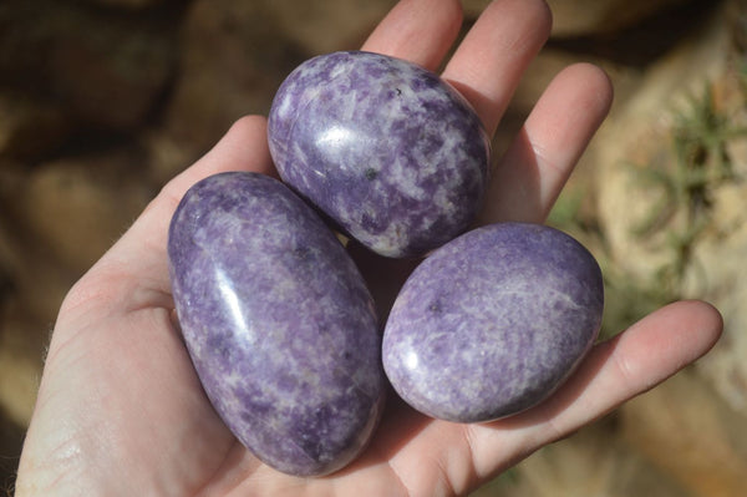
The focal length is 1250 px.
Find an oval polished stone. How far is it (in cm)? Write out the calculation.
Position in the image: (275, 321)
Endpoints: (216, 177), (338, 468)
Apparent size = √((338 − 216)² + (468 − 177)²) = 316 px
Physical size ≈ 6.6 cm
Depth = focal length × physical size / apparent size = 1250 × 6.6 / 316 = 26.1 cm
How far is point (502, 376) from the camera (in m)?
0.26
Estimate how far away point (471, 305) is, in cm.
26.1
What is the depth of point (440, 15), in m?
0.33
